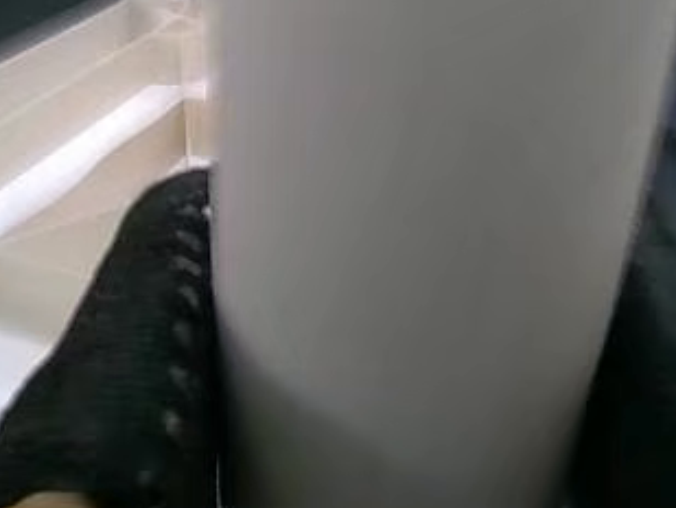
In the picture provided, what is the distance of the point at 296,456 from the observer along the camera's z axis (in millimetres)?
69

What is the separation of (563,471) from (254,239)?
0.109 feet

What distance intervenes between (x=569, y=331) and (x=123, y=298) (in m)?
0.033

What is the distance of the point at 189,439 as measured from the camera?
0.061m

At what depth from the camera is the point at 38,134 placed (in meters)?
0.483

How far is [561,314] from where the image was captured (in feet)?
0.204

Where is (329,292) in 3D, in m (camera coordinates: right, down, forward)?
(-0.001, 0.003, 0.061)

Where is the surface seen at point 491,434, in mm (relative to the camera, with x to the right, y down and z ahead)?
(11, 13, 66)

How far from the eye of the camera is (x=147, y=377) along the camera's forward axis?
61 millimetres

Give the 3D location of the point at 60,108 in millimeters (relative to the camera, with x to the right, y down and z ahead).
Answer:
(-161, -84, 500)

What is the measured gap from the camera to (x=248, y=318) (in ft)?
0.215

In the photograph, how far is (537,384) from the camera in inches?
2.55

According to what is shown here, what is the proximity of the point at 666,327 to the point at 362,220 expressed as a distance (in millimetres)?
25

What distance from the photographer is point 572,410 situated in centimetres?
7.0

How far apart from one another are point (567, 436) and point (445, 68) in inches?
1.31

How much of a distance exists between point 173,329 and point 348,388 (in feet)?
0.044

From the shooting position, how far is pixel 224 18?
0.197 feet
